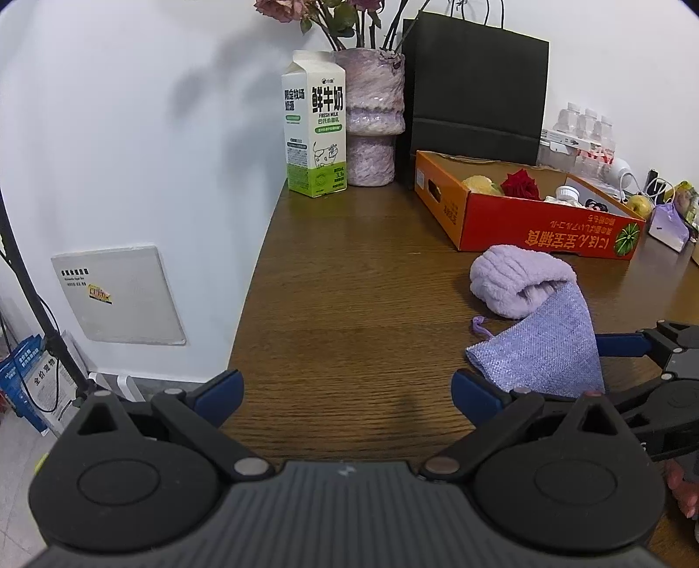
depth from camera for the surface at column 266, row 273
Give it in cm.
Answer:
About 31.5 centimeters
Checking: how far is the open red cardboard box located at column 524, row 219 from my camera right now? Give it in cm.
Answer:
About 32.7 centimeters
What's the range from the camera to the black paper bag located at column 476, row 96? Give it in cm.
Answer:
About 45.7 centimeters
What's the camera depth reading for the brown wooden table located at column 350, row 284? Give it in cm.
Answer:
About 29.9 centimeters
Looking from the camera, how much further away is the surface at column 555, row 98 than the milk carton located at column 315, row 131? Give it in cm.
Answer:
About 10.0 centimeters
